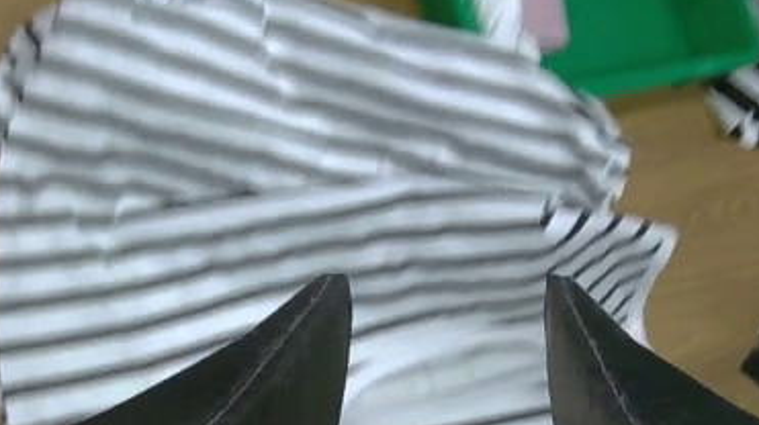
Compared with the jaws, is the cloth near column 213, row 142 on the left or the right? left
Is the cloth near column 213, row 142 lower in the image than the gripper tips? no
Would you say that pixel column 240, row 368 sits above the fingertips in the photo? no
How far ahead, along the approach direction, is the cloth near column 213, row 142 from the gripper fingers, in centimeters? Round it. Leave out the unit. 18
